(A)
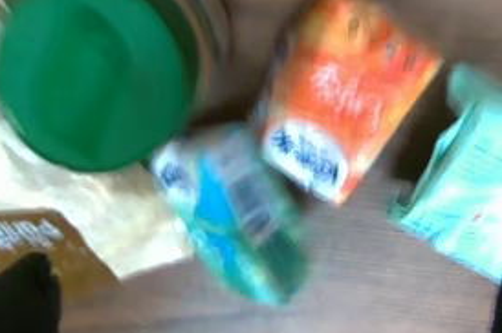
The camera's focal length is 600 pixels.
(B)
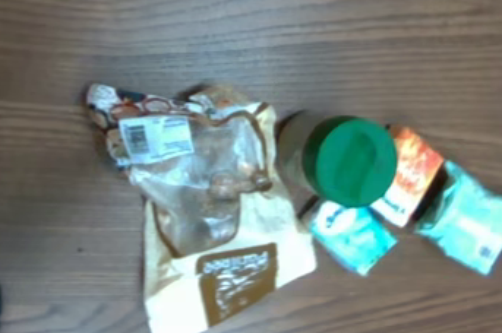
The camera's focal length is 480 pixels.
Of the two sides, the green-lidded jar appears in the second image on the right.
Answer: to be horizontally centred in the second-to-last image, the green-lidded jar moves right.
